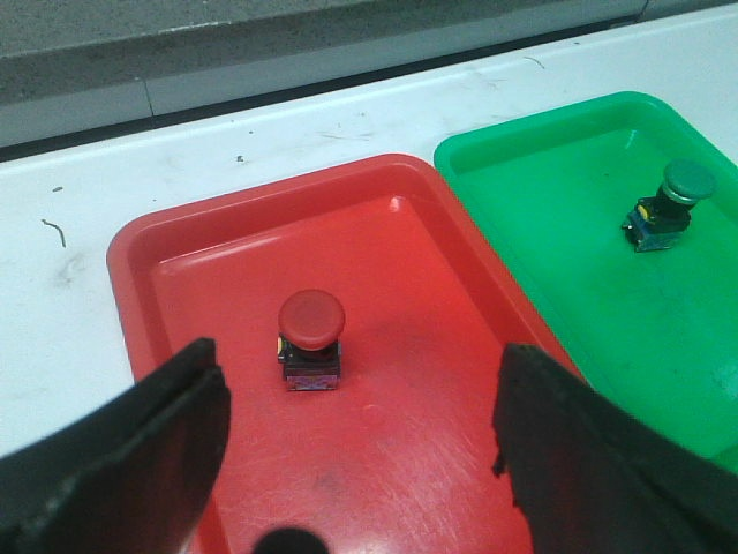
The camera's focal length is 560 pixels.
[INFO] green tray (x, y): x=600, y=278
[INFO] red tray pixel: x=427, y=463
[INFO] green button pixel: x=675, y=204
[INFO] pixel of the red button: x=309, y=337
